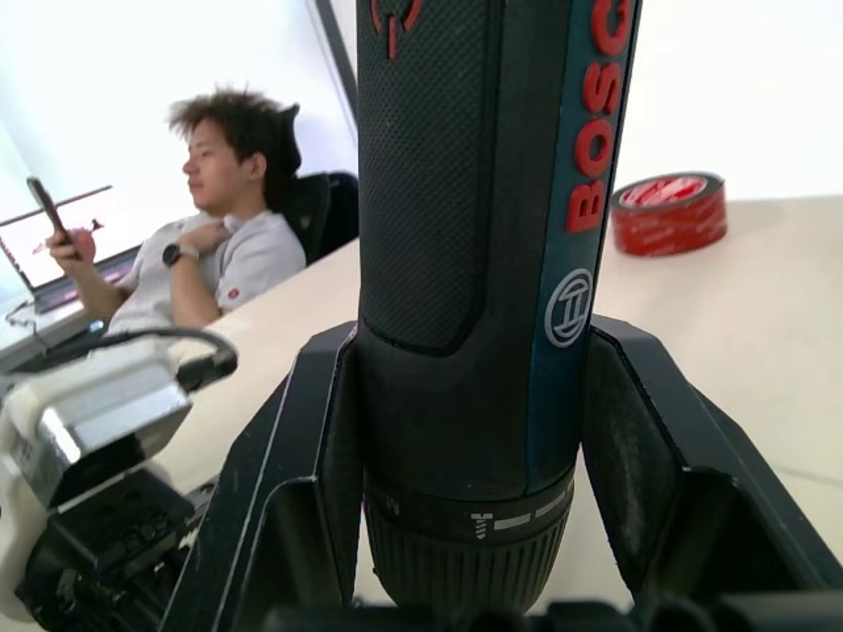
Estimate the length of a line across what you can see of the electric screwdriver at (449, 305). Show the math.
Actual size ≈ 3.4 cm
Endpoints: (360, 305), (590, 305)
Apparent size = 590 - 360 = 230 px
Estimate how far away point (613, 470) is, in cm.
7.3
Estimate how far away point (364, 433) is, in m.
0.084
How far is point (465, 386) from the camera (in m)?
0.070
